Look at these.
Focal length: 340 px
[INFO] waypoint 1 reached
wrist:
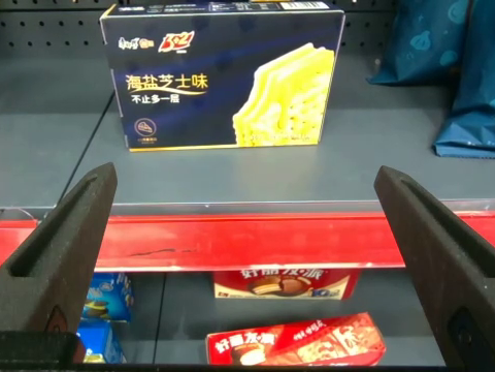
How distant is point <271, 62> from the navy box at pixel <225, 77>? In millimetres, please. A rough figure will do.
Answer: About 40 mm.
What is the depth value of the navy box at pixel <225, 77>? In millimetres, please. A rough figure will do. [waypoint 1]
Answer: Somewhere near 283 mm.
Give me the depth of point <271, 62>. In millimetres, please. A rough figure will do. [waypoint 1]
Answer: Its depth is about 280 mm.
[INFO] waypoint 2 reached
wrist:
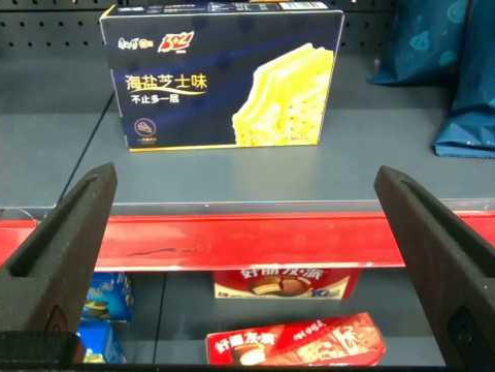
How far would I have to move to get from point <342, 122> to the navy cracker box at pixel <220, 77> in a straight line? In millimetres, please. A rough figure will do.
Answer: approx 142 mm
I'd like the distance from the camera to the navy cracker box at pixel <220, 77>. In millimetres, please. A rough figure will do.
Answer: Roughly 282 mm from the viewpoint.
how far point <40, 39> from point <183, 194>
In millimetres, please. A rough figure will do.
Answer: Roughly 393 mm.
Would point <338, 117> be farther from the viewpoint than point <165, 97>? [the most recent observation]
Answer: yes
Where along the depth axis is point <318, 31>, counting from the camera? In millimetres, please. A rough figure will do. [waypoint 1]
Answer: The camera is 268 mm from point <318, 31>.
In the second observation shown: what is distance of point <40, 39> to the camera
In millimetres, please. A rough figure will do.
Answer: Approximately 467 mm.
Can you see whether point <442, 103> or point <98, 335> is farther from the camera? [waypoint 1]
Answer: Point <98, 335> lies farther out.
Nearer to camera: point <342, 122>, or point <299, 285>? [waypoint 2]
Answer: Going with point <342, 122>.
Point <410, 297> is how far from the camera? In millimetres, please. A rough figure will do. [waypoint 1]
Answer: Close to 703 mm.
